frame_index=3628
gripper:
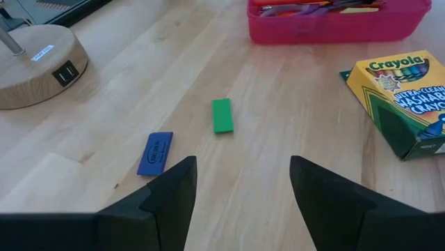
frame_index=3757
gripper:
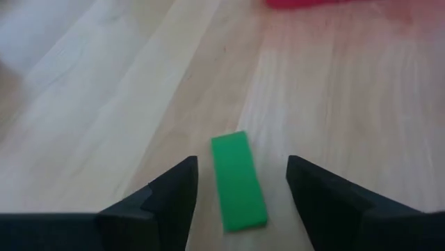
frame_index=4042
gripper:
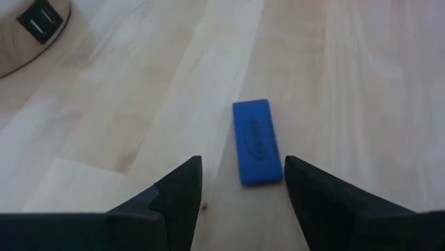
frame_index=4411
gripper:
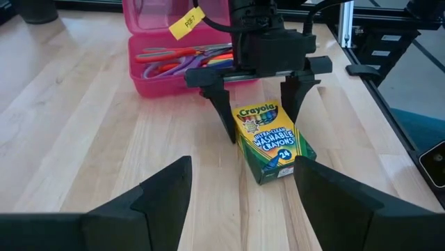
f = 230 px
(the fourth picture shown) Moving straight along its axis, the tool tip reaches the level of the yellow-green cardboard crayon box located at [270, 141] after 15.2 centimeters.
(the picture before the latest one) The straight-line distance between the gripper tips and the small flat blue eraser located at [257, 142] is 1.4 centimeters.
